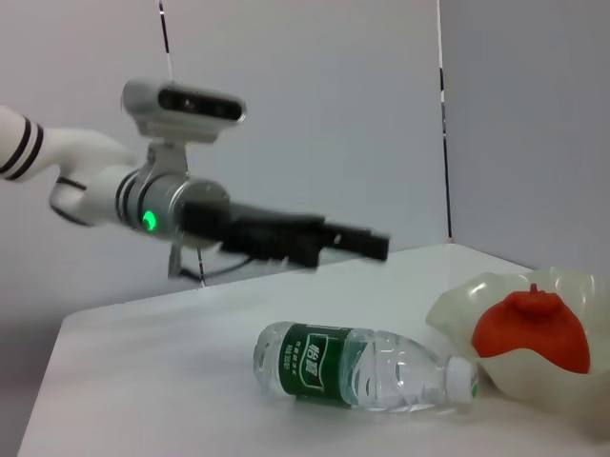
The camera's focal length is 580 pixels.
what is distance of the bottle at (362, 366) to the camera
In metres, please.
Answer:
0.444 metres
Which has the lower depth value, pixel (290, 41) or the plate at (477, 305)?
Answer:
the plate at (477, 305)
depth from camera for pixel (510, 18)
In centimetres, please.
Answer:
72.4 centimetres
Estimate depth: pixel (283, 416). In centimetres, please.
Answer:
46.2 centimetres
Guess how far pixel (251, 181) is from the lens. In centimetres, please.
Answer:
85.5 centimetres
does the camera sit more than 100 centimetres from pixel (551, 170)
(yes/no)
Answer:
no
